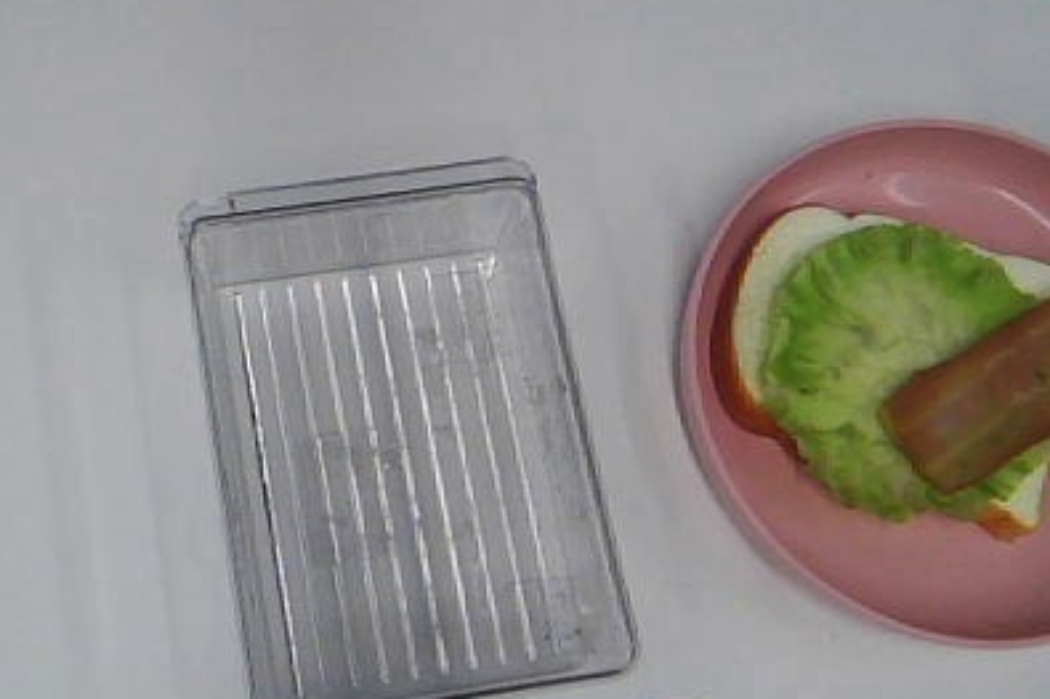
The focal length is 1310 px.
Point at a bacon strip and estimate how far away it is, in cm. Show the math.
Position in the image: (1014, 389)
Edge pixels: (989, 334), (1048, 434)
Size in pixels = √((1048 − 989)² + (434 − 334)²) = 116 px
True size ≈ 4.3 cm
Distance = focal length × true size / size in pixels = 1310 × 4.3 / 116 = 48.6 cm
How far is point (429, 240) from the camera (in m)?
0.514
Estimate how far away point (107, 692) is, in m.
0.475
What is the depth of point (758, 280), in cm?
50.4
